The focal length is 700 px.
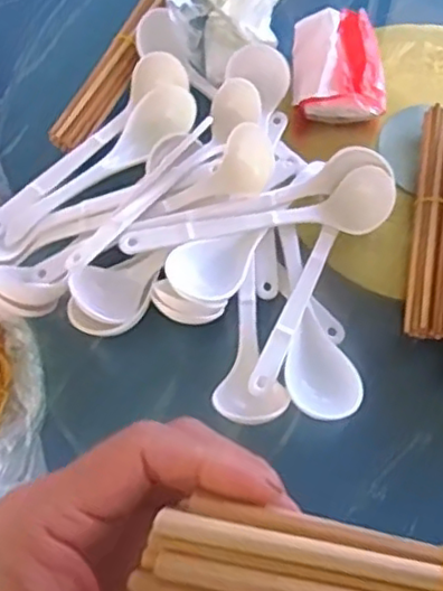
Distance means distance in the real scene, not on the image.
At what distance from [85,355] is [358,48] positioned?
0.461 meters

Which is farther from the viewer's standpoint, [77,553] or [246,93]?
[246,93]

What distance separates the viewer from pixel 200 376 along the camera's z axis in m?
0.730

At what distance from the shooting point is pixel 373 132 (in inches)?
32.52

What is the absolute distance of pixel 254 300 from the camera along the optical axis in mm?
712

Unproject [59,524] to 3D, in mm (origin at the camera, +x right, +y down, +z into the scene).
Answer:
(-55, 78, 249)

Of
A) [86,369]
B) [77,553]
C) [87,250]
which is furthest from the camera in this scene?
[86,369]

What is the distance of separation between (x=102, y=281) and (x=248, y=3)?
1.164ft

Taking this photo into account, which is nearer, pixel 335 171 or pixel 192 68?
pixel 335 171

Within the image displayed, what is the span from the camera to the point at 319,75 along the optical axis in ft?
2.526

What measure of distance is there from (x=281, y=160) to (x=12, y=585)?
22.58 inches

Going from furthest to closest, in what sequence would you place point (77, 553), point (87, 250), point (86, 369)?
point (86, 369) → point (87, 250) → point (77, 553)

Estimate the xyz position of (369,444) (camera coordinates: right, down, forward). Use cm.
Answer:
(15.2, 15.2, 72.0)

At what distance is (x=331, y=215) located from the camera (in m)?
0.738

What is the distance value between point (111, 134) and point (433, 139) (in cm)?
36.2

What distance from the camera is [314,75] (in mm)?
775

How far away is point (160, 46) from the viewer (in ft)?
2.628

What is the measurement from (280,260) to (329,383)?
140 mm

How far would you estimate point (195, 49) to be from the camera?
830 millimetres

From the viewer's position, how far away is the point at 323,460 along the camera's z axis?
2.359 ft

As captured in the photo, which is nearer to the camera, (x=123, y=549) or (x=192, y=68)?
(x=123, y=549)

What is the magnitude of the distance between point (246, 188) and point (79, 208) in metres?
0.177

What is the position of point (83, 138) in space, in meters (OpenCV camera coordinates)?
(-0.155, -0.178, 0.794)
